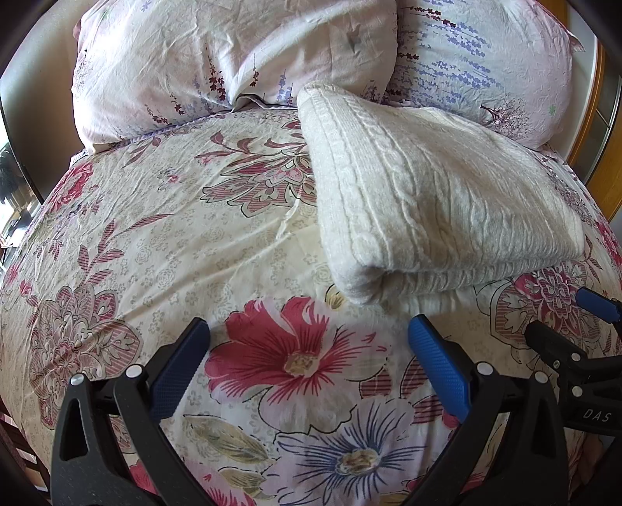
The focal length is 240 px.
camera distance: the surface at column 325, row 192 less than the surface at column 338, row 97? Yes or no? Yes.
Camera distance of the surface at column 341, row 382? 9.9 centimeters.
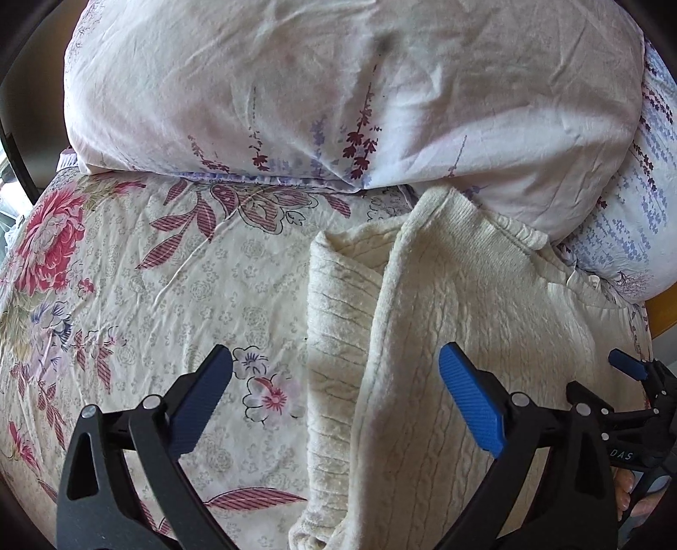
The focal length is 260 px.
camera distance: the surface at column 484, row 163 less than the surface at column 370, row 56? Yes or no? No.
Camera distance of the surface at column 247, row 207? 16.5 centimeters.
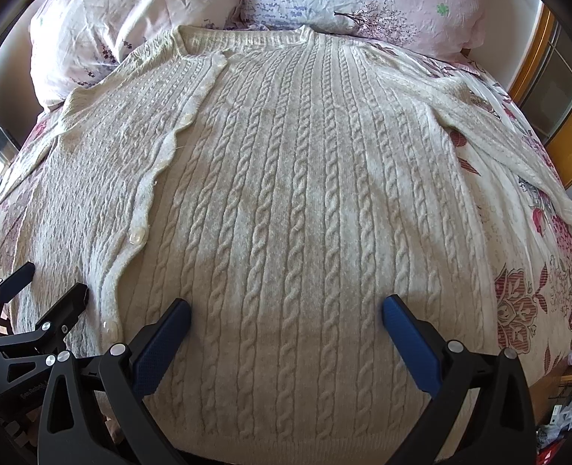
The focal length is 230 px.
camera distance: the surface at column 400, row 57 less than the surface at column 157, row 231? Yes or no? No.
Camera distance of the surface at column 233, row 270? 12.0 centimeters.
